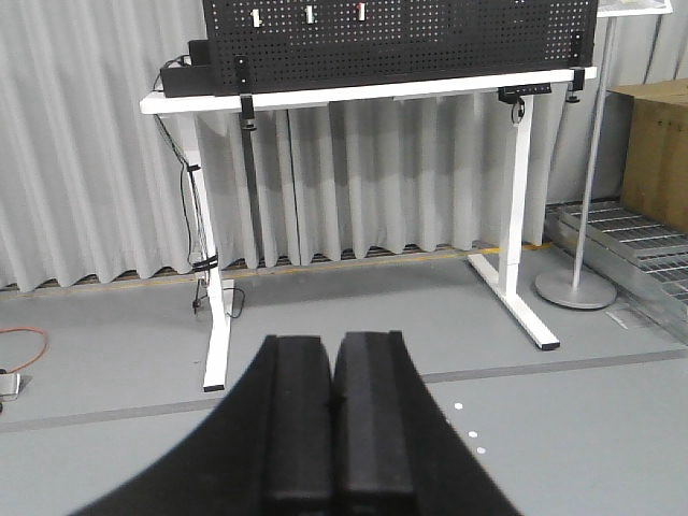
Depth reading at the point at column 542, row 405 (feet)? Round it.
5
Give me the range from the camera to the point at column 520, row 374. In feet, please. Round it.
5
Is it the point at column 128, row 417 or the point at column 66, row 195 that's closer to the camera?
point at column 128, row 417
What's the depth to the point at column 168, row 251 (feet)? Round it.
7
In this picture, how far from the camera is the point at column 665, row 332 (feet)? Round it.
6
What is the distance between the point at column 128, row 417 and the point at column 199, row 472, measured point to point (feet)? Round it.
5
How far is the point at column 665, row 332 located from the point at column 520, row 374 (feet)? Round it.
2
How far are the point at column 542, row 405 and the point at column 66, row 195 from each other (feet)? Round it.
6
